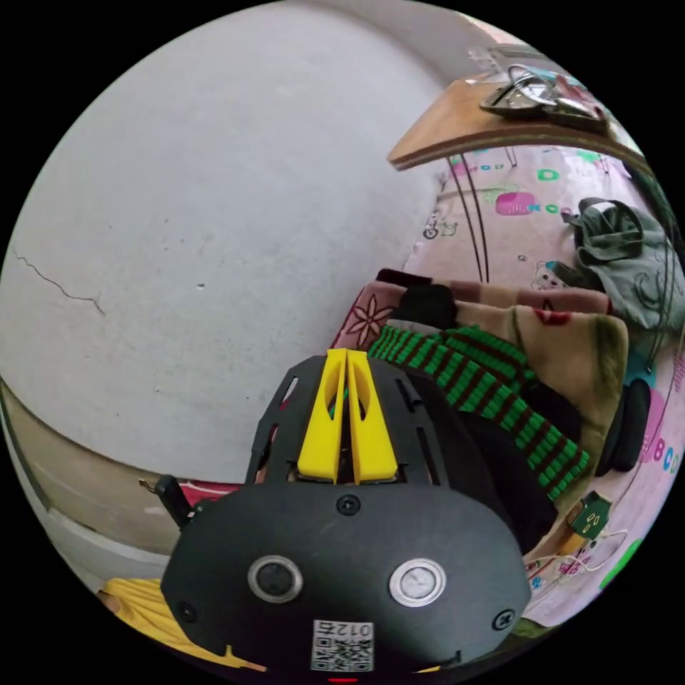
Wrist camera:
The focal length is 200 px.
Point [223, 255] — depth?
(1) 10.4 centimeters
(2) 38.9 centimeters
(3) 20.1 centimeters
2
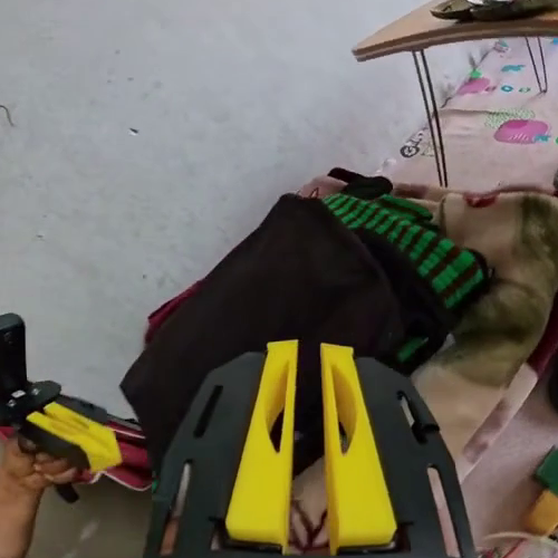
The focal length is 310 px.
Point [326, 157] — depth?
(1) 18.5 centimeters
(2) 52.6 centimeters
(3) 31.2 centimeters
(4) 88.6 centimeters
4
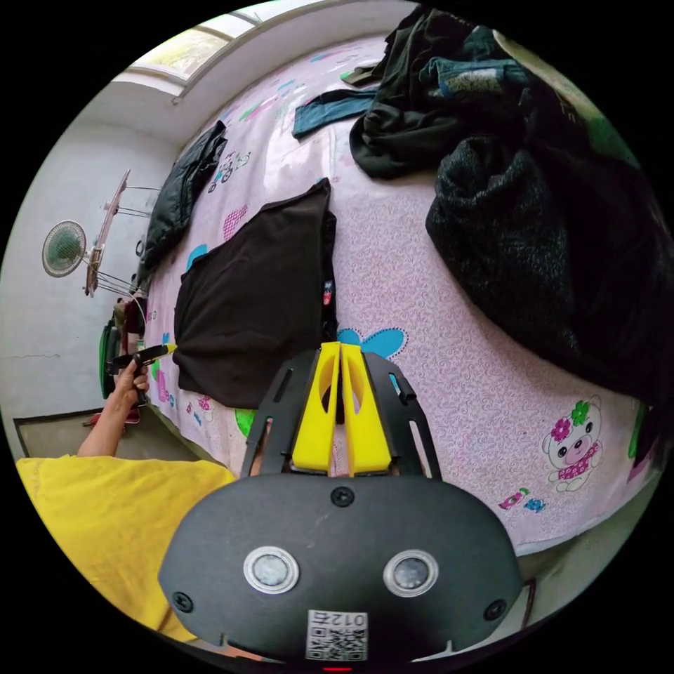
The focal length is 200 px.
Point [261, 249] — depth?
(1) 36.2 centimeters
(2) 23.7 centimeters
1
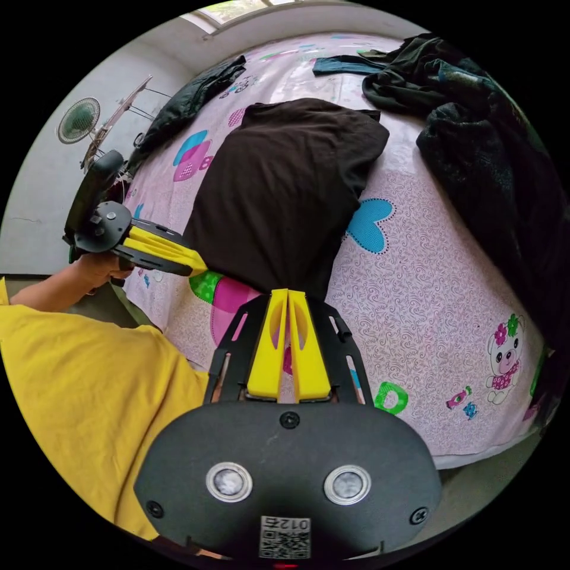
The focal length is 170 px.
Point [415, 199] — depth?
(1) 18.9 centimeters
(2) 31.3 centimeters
1
